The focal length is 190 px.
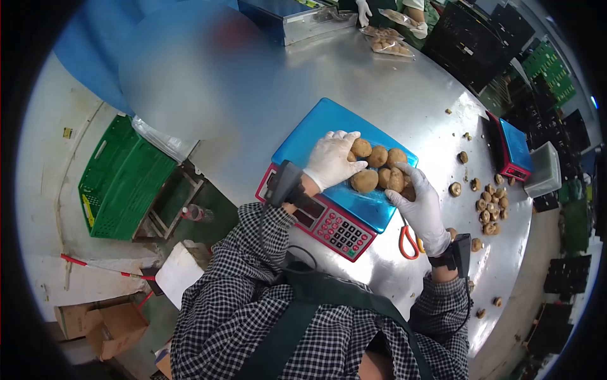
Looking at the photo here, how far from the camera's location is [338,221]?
43.6cm

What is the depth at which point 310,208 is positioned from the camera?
0.442 metres

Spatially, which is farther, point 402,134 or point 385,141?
point 402,134

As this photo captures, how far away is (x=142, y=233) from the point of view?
1131 mm

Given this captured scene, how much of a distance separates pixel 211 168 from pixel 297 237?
1.200ft

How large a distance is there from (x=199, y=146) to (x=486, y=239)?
42.23 inches

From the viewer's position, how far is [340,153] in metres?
0.335

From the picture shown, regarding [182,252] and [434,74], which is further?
[434,74]

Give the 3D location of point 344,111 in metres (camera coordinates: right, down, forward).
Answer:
(0.079, -0.199, 0.452)

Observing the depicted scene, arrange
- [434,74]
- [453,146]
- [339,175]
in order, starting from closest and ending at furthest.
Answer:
[339,175] < [453,146] < [434,74]

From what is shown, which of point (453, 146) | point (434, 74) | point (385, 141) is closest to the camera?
point (385, 141)

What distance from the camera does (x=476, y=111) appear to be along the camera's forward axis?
2.023 ft

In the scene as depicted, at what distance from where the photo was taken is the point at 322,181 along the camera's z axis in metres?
0.325

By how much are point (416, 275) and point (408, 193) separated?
31.8 centimetres

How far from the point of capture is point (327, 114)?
1.469 ft

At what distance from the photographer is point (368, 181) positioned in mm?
379

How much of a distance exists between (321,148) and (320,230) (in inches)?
7.78

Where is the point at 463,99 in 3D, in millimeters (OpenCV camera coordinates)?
(710, -429, 627)

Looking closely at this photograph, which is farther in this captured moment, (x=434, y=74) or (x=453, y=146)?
(x=434, y=74)

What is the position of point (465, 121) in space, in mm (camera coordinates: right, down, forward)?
(655, -298, 601)

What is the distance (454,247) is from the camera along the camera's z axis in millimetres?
234

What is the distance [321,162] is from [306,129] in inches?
5.94

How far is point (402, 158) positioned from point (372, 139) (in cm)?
8.8
